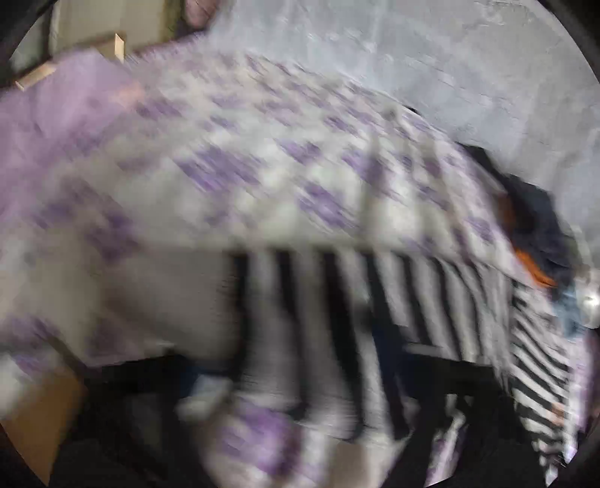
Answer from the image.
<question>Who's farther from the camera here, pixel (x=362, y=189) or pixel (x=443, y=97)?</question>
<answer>Pixel (x=443, y=97)</answer>
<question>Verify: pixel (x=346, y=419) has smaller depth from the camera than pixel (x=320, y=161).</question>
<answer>Yes</answer>
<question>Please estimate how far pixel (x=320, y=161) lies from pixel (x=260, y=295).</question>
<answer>Approx. 14.6 cm</answer>
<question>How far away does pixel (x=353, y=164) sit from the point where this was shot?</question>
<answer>Approx. 22.4 cm</answer>
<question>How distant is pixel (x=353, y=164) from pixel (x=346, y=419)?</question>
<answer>Approx. 22.0 cm</answer>
